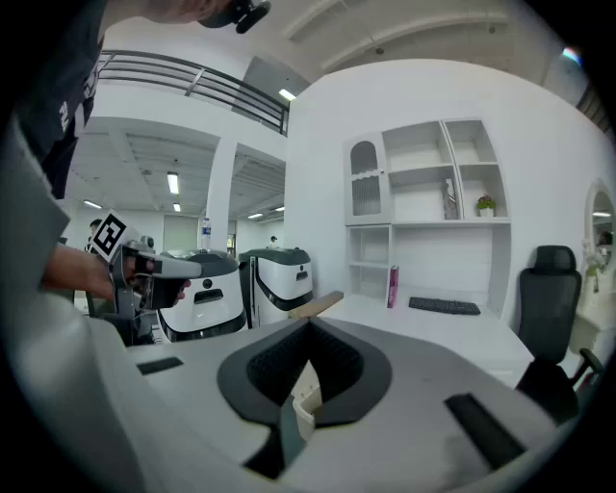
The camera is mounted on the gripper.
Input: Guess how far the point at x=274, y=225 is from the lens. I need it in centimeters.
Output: Around 497.2 centimeters
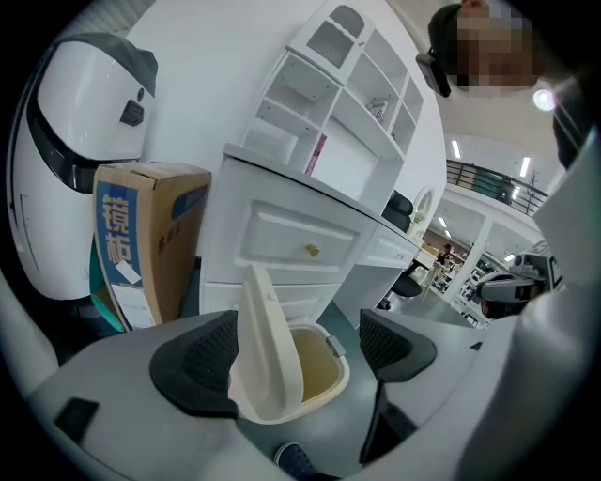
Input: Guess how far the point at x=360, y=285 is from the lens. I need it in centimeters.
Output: Around 102.1 centimeters
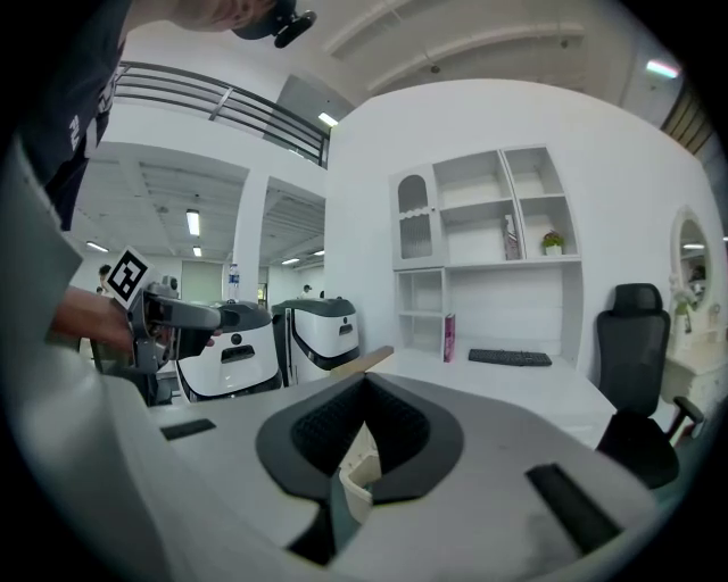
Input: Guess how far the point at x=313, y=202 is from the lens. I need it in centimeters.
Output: Around 229.6 centimeters
